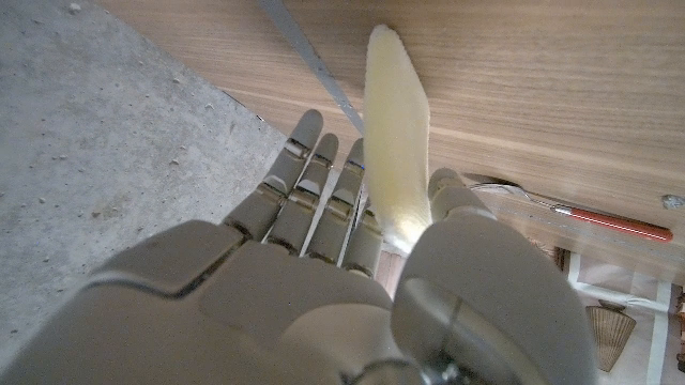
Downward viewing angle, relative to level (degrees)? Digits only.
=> 3
